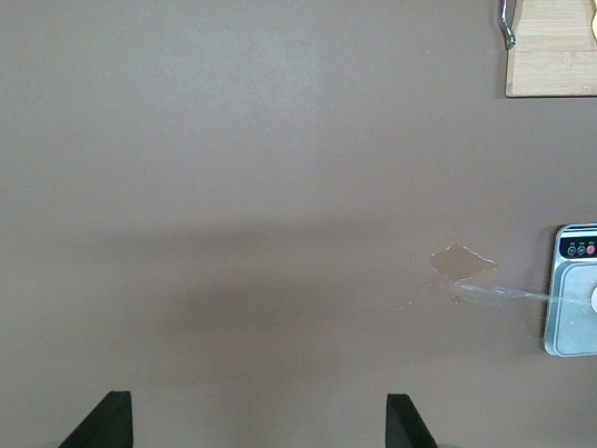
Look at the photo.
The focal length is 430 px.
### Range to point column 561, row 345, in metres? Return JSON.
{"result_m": 0.635}

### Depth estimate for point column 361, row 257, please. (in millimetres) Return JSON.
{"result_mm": 608}

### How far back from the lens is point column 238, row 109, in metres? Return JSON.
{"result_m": 0.550}

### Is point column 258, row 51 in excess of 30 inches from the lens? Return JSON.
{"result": false}

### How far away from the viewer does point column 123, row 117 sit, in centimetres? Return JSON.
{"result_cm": 53.5}

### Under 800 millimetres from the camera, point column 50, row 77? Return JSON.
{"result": true}

